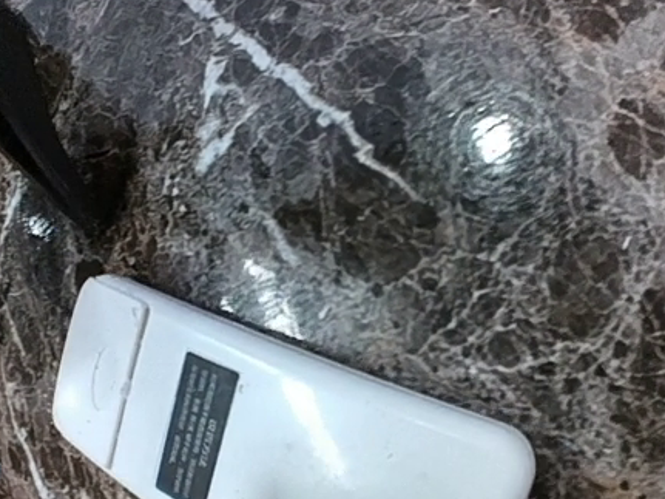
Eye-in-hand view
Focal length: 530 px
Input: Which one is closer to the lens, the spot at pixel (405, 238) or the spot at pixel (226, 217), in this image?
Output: The spot at pixel (405, 238).
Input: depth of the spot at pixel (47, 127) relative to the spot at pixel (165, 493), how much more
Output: 34 mm.
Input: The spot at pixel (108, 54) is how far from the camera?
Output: 205 mm.
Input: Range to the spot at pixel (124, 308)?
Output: 136 mm.
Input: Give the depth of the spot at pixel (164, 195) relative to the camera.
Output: 166 mm.
